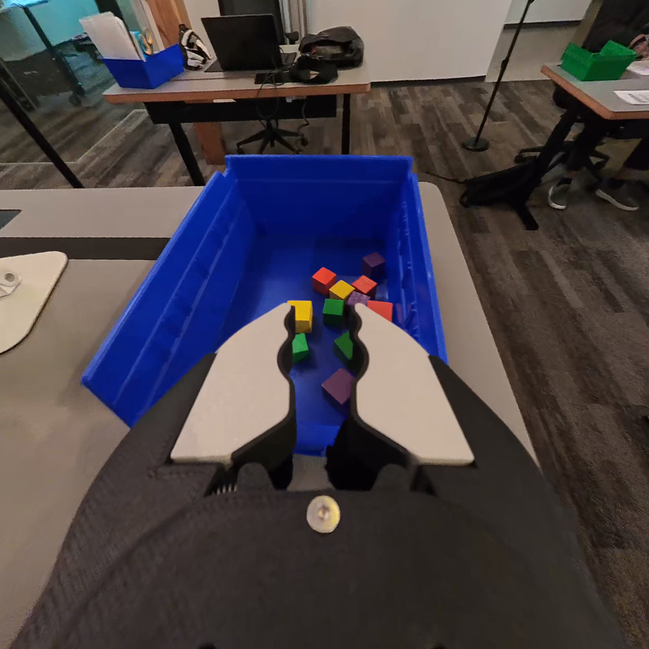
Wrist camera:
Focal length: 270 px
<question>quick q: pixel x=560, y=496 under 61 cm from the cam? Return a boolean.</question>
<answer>false</answer>
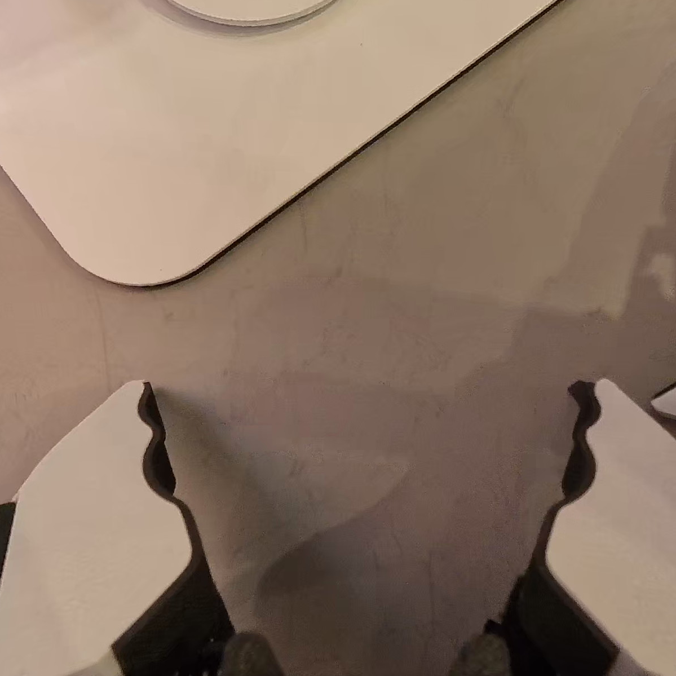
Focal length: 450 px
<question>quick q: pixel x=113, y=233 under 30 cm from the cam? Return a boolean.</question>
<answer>true</answer>
